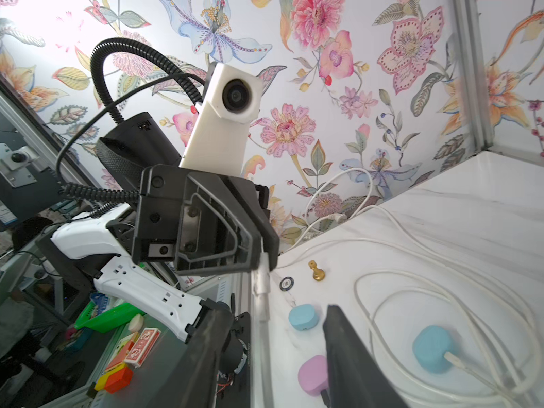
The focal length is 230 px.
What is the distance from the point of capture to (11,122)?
526mm

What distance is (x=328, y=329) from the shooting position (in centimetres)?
9.2

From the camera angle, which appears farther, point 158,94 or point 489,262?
point 158,94

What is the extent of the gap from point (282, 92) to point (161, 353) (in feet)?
2.411

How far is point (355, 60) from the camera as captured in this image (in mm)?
568

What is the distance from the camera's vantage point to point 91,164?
0.625 m

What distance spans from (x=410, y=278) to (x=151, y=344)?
69.9cm

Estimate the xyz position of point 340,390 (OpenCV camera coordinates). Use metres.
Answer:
(0.023, 0.059, 0.080)

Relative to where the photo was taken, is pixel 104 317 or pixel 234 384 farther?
pixel 104 317

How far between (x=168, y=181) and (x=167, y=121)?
0.532 meters

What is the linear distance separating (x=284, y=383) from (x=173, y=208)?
1.349ft

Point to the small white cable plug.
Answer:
(261,282)

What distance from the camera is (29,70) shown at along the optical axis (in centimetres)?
51.3

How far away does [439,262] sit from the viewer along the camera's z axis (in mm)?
441

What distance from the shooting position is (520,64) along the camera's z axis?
1.569 ft

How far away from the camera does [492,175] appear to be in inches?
21.43

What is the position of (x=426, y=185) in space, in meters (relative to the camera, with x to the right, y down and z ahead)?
(0.413, -0.048, 0.622)
